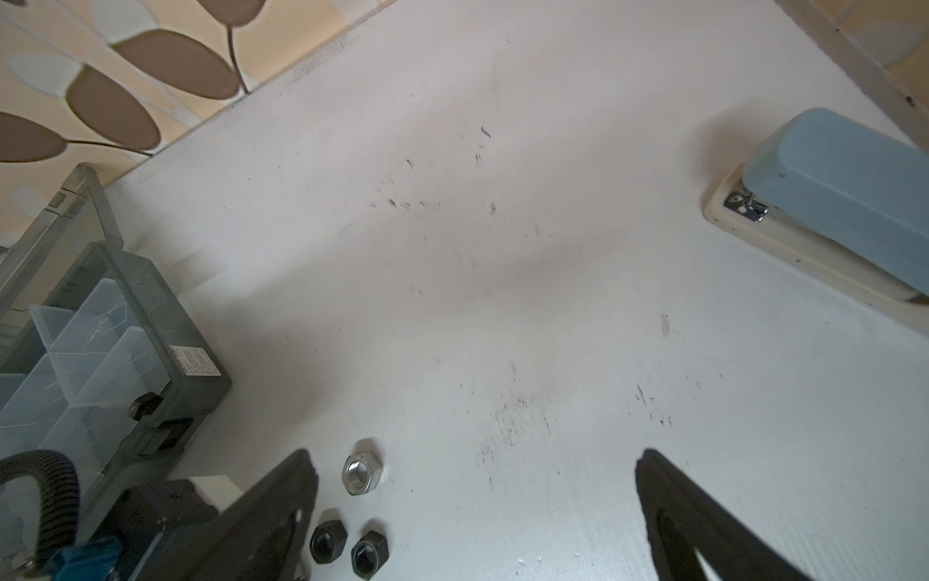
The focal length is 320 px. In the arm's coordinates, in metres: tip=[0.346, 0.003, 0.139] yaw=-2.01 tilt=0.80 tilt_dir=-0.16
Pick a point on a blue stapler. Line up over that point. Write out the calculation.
Blue stapler: pixel (827, 196)
Going straight down, the gripper lands at: (527, 428)
Offset right in the picture ≈ 0.146 m
Offset up in the picture ≈ 0.101 m
Picture right, in the arm's axes = (cos(yaw), sin(yaw)) = (cos(-2.01), sin(-2.01)) = (-0.425, -0.905)
Picture up, in the arm's axes = (-sin(yaw), cos(yaw)) = (0.905, -0.425)
Move = offset right * picture right + offset up * picture up = 0.146 * (-0.425, -0.905) + 0.101 * (0.905, -0.425) = (0.029, -0.175) m
Goal = tip + move = (0.346, 0.003) + (0.029, -0.175) = (0.375, -0.172) m
Distance to move = sqrt(0.029^2 + (-0.175)^2) = 0.177 m
Lined up before moving (within 0.02 m)? 0.177 >= 0.02, so no
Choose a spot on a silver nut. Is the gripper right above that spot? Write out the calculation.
Silver nut: pixel (363, 468)
Going straight down, the gripper lands at: (527, 428)
Offset right in the picture ≈ -0.121 m
Offset up in the picture ≈ -0.029 m
Picture right, in the arm's axes = (cos(yaw), sin(yaw)) = (cos(-2.01), sin(-2.01)) = (-0.425, -0.905)
Picture up, in the arm's axes = (-sin(yaw), cos(yaw)) = (0.905, -0.425)
Move = offset right * picture right + offset up * picture up = -0.121 * (-0.425, -0.905) + (-0.029) * (0.905, -0.425) = (0.025, 0.122) m
Goal = tip + move = (0.346, 0.003) + (0.025, 0.122) = (0.371, 0.125) m
Distance to move = sqrt(0.025^2 + 0.122^2) = 0.125 m
Lined up (within 0.02 m)? 0.125 >= 0.02, so no
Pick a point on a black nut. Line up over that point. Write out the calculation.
Black nut: pixel (369, 553)
Going straight down, the gripper lands at: (527, 428)
Offset right in the picture ≈ -0.111 m
Offset up in the picture ≈ -0.077 m
Picture right, in the arm's axes = (cos(yaw), sin(yaw)) = (cos(-2.01), sin(-2.01)) = (-0.425, -0.905)
Picture up, in the arm's axes = (-sin(yaw), cos(yaw)) = (0.905, -0.425)
Move = offset right * picture right + offset up * picture up = -0.111 * (-0.425, -0.905) + (-0.077) * (0.905, -0.425) = (-0.023, 0.133) m
Goal = tip + move = (0.346, 0.003) + (-0.023, 0.133) = (0.323, 0.136) m
Distance to move = sqrt((-0.023)^2 + 0.133^2) = 0.135 m
Lined up before moving (within 0.02 m)? 0.135 >= 0.02, so no
